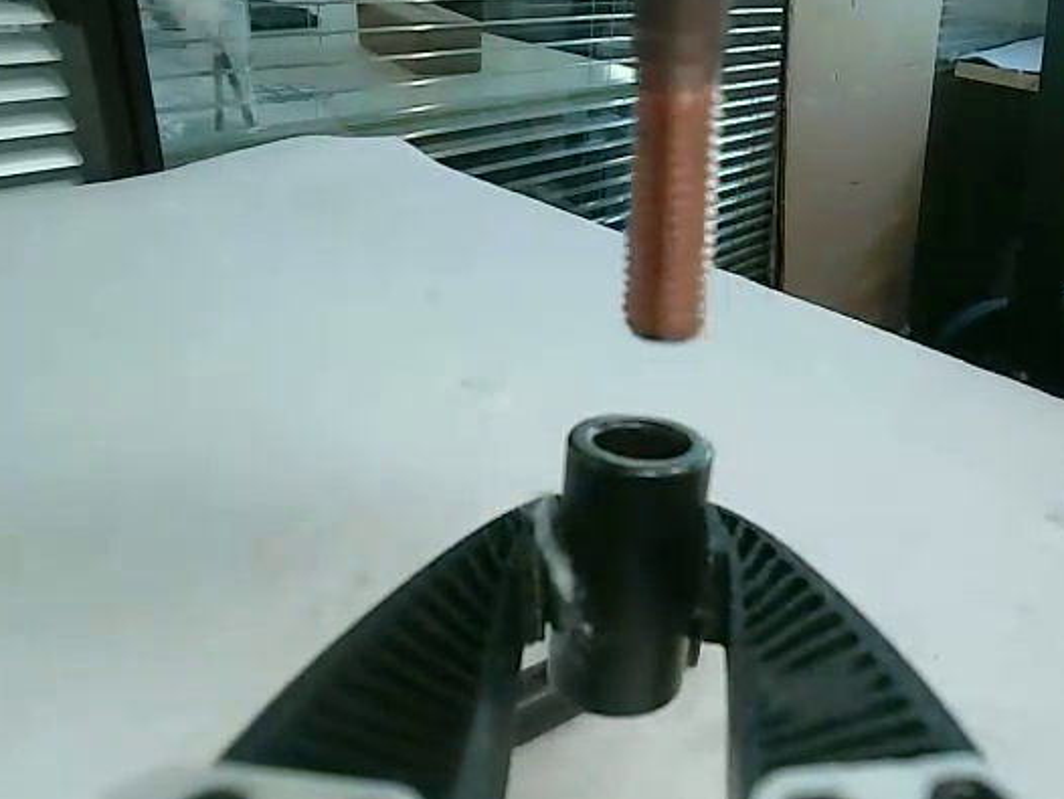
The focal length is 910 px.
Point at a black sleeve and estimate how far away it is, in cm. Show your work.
Position in the image: (636, 569)
Edge pixels: (608, 715), (631, 416)
Span in the image = √((631 - 608)² + (715 - 416)²) = 300 px
Physical span ≈ 4.2 cm
Distance from the camera = focal length × physical span / span in the image = 910 × 4.2 / 300 = 12.7 cm
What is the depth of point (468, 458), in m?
0.351
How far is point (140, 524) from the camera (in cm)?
30.0
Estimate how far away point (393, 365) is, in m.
0.407
